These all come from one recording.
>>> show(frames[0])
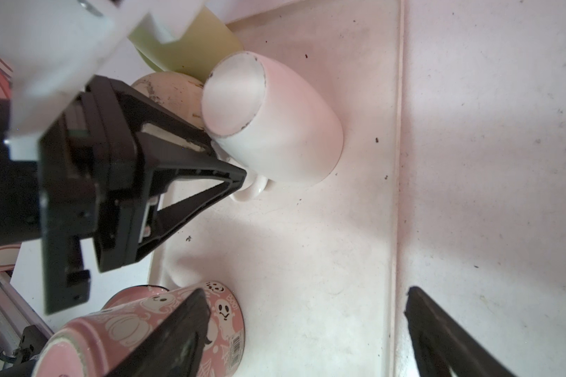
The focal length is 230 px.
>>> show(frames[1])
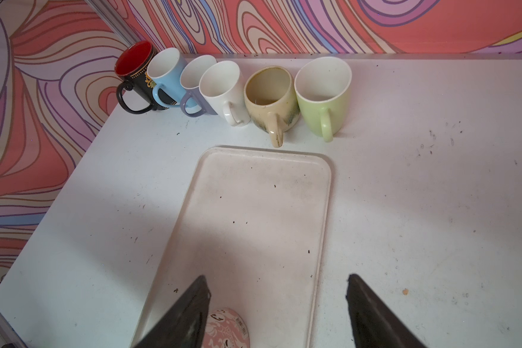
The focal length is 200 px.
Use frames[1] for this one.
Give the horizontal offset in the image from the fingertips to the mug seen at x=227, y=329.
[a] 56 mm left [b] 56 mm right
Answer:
[a] 56 mm left
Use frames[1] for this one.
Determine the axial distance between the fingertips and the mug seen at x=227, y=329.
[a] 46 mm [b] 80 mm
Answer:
[b] 80 mm
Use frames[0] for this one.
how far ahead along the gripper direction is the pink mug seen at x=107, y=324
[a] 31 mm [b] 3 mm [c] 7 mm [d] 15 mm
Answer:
[a] 31 mm
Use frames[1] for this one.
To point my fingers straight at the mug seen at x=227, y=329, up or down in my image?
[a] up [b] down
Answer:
[b] down
